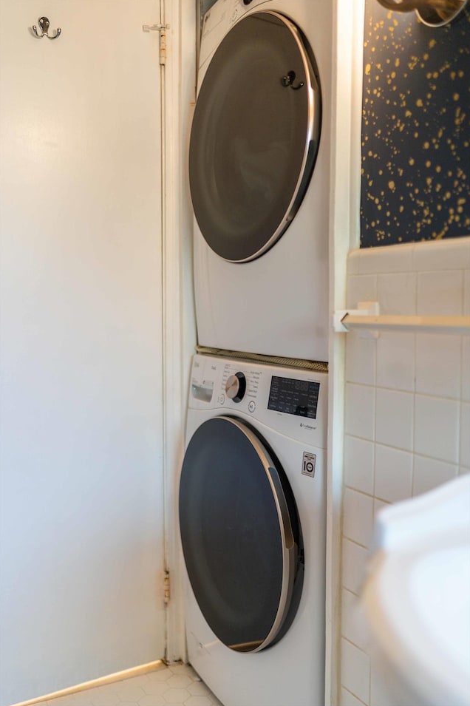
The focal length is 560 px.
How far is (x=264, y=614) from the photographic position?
125 cm

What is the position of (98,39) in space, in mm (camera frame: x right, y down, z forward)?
(-387, -889, 1578)

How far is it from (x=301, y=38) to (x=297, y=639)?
4.24ft

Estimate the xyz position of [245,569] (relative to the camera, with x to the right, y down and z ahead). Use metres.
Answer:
(0.03, 0.51, 1.32)

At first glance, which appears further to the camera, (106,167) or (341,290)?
(106,167)

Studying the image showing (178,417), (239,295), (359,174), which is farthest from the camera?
(178,417)

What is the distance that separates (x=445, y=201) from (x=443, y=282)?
0.13 m

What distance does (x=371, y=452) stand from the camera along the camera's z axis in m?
1.04

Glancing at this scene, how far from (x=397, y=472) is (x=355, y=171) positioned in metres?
0.57

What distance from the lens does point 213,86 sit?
1490 millimetres

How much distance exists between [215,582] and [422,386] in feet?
2.79

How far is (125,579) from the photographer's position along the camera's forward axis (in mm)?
1714

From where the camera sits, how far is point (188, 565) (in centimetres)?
160

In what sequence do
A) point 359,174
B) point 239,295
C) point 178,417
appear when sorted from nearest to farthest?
point 359,174
point 239,295
point 178,417

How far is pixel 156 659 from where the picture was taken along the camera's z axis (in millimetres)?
1770

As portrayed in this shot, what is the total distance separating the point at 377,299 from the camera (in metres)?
1.02

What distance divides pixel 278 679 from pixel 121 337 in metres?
0.99

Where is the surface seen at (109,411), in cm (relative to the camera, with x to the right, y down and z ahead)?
(-38, 18, 167)

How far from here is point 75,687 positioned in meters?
1.65

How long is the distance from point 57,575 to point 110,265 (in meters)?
0.92

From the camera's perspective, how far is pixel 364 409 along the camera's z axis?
1056mm

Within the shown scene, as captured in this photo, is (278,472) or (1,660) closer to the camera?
(278,472)
